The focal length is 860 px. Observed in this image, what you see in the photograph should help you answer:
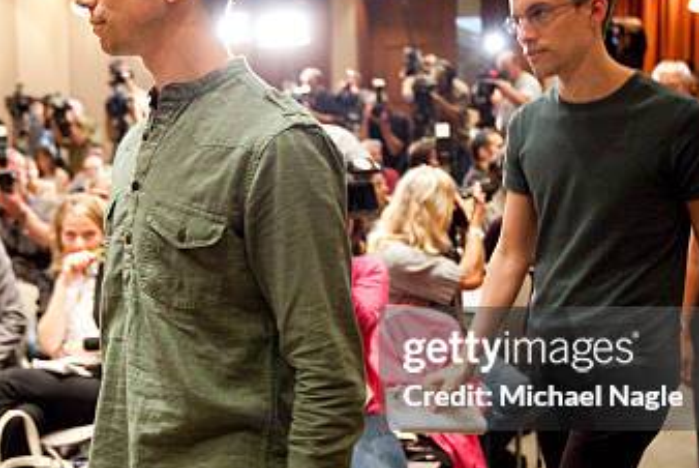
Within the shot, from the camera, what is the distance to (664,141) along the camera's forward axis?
1.54m

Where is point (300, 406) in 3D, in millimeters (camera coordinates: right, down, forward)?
(-53, 186, 926)

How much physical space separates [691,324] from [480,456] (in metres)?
0.70

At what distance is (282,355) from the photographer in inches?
38.3

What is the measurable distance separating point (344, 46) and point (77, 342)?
1022cm

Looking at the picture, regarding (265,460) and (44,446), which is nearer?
(265,460)

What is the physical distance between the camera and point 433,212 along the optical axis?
289cm

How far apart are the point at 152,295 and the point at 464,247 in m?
2.64

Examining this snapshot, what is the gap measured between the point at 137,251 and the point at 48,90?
9.97m

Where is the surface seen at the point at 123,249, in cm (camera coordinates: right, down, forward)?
(-28, 2, 105)

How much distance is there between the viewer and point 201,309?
97cm

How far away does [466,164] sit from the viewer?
17.6ft

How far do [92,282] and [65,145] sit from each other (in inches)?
256

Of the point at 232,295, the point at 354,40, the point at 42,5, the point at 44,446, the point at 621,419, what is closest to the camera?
the point at 232,295

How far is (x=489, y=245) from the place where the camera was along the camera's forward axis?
3251 millimetres

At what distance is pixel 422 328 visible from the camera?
2.71m

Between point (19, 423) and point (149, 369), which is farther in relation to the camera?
point (19, 423)

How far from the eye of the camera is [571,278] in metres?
1.63

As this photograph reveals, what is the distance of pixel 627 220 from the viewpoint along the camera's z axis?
5.16 feet

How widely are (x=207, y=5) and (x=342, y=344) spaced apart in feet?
1.46

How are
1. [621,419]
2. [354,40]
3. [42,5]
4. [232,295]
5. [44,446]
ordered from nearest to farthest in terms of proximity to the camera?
[232,295]
[621,419]
[44,446]
[42,5]
[354,40]

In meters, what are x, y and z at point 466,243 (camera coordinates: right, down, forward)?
(0.46, 0.04, 3.46)

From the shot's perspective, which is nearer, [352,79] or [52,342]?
[52,342]
